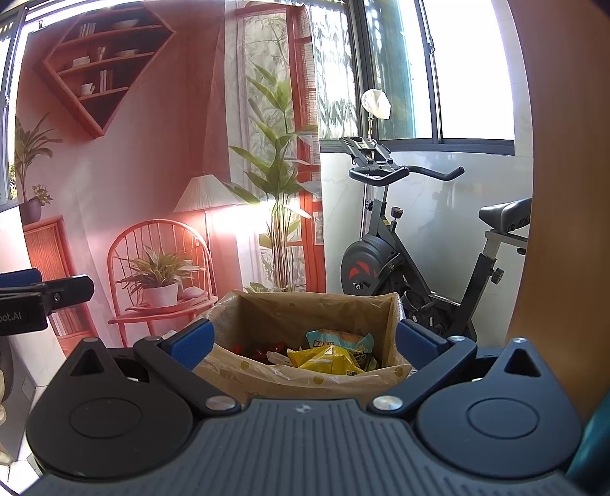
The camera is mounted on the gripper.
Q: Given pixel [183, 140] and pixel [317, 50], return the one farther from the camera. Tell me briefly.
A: The more distant is pixel [317, 50].
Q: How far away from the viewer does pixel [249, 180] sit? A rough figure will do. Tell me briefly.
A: The camera is 1039 mm from pixel [249, 180].
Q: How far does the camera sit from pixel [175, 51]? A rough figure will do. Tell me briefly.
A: It's roughly 762 mm from the lens.
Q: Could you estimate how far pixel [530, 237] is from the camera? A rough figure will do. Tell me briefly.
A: Roughly 424 mm from the viewpoint.
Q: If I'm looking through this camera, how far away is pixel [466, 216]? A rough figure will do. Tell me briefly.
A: Pixel [466, 216] sits about 1142 mm away.
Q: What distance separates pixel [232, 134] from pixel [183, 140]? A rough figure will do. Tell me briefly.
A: Close to 182 mm.
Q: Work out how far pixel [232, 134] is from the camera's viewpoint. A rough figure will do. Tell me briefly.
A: 962 mm, roughly.
